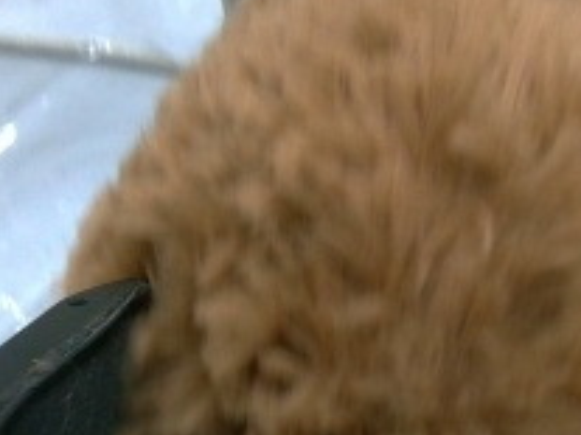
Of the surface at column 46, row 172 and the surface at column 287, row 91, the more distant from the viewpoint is the surface at column 46, row 172.
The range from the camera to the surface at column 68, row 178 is 26.6 centimetres.
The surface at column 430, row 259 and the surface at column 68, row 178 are 22.4 centimetres apart.
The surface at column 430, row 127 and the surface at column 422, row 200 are 0.9 centimetres apart.
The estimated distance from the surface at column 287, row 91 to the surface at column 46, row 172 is 21.2 centimetres.
